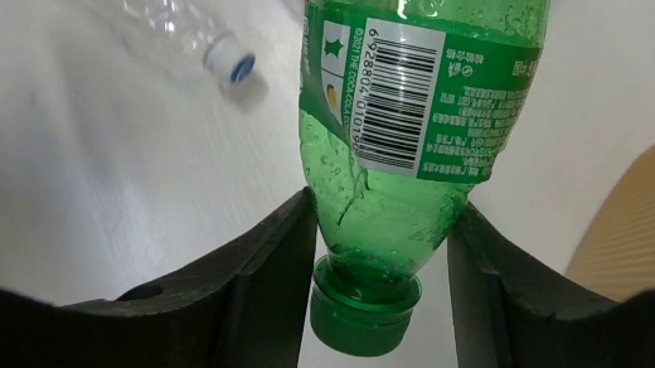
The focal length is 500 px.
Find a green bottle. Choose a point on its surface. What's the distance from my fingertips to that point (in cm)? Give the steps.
Where the fingertips would meet: at (380, 205), depth ≈ 14.9 cm
Green bottle: at (427, 13), depth ≈ 10.2 cm
Forward = object depth - fingertip depth = 10.2 - 14.9 = -4.7 cm
Right of the fingertips ≈ 1.1 cm
Down from the fingertips ≈ -4.5 cm
Distance = √(forward² + right² + down²) = √((-4.7)² + 1.1² + (-4.5)²) = 6.6 cm
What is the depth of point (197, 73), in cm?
38.5
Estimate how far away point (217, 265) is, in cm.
8.9
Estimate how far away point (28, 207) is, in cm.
35.4
